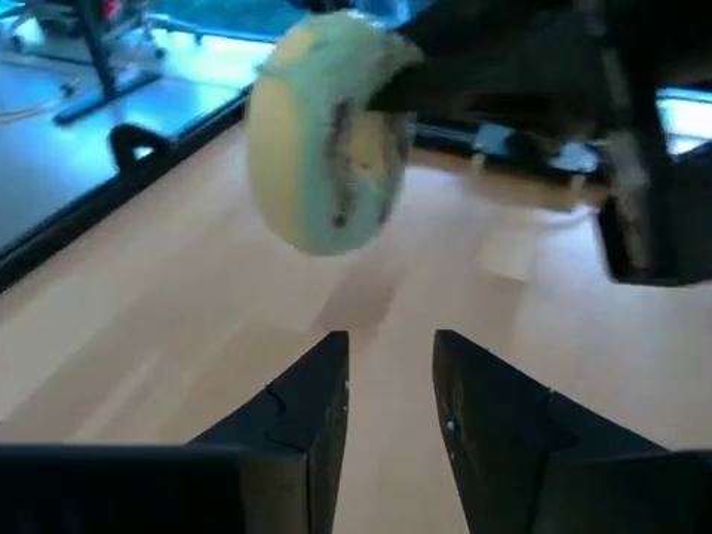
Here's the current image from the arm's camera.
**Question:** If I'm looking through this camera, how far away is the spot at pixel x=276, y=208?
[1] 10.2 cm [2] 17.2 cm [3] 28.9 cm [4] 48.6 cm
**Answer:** 2

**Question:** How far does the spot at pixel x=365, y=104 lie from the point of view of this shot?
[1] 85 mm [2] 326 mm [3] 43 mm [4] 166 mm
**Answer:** 4

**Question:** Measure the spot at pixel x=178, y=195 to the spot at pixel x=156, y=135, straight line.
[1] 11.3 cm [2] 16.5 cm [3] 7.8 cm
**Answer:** 3

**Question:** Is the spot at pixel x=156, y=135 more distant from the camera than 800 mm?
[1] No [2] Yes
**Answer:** 1

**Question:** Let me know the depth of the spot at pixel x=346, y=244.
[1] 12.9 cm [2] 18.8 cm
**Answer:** 2

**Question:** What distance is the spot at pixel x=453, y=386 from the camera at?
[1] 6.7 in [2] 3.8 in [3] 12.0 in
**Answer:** 2

